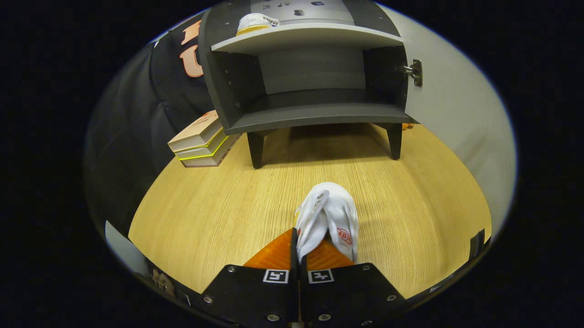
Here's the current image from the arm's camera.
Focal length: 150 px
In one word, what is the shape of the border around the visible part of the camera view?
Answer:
Round
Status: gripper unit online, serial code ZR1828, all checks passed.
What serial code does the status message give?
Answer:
The serial code is ZR1828.
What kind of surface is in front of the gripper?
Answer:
A light wood-grain surface
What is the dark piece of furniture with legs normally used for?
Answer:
Storing things
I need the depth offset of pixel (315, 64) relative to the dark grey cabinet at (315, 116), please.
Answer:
13.9cm
